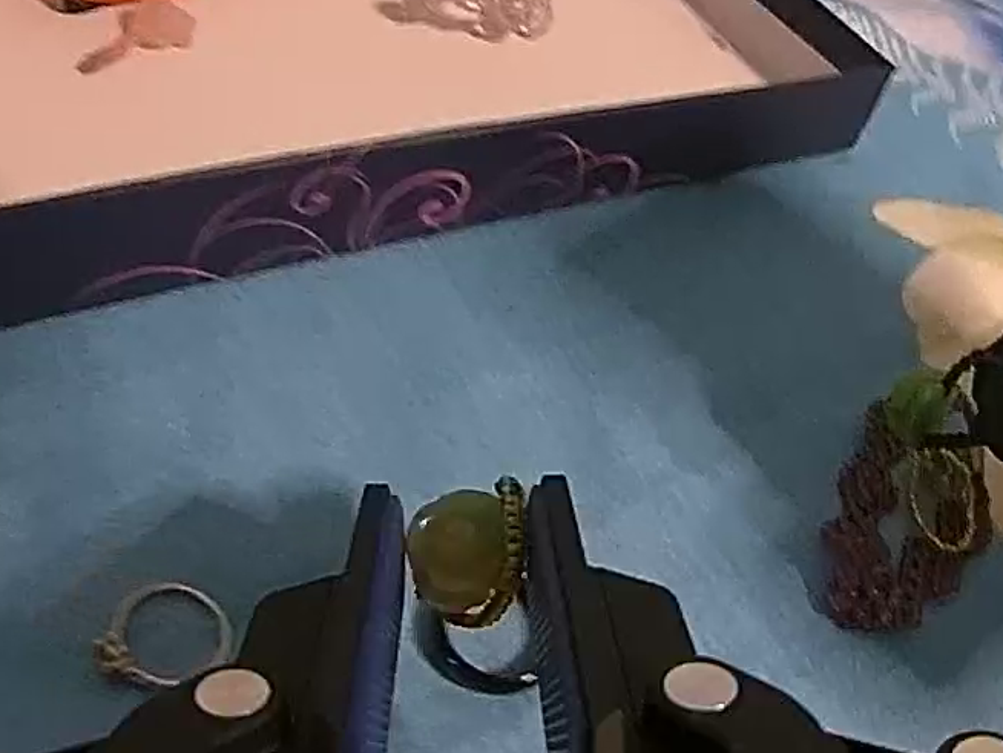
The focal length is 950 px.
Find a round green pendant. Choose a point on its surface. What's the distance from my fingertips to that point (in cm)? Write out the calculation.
Where the fingertips would meet: at (455, 514), depth ≈ 13.1 cm
Round green pendant: at (453, 543), depth ≈ 12.5 cm
Ahead = object depth − fingertip depth = 12.5 − 13.1 = -0.6 cm
Right of the fingertips ≈ 0.0 cm
Down from the fingertips ≈ 0.3 cm
Straight-line distance = √(ahead² + right² + down²) = √((-0.6)² + 0.0² + 0.3²) = 0.7 cm
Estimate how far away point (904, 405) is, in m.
0.16
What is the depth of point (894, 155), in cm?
28.1
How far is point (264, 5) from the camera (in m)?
0.26
